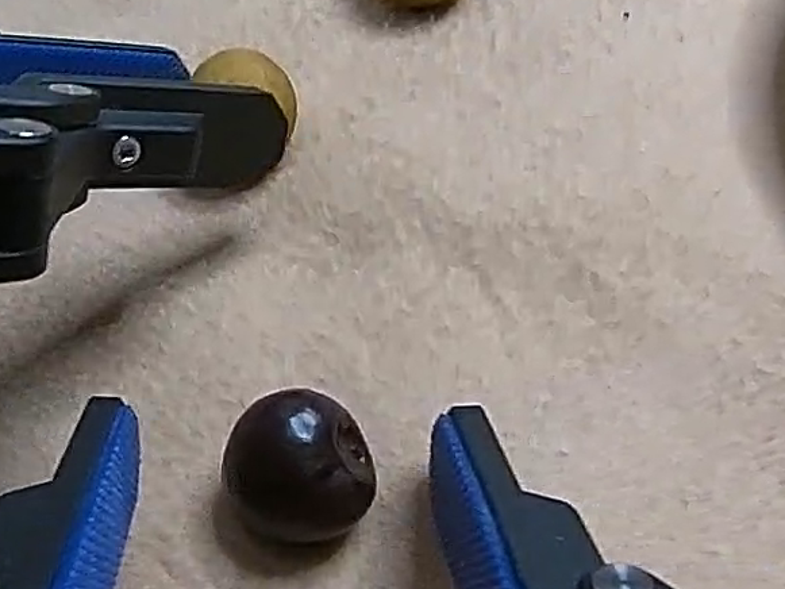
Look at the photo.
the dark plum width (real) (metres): 0.023
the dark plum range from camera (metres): 0.117
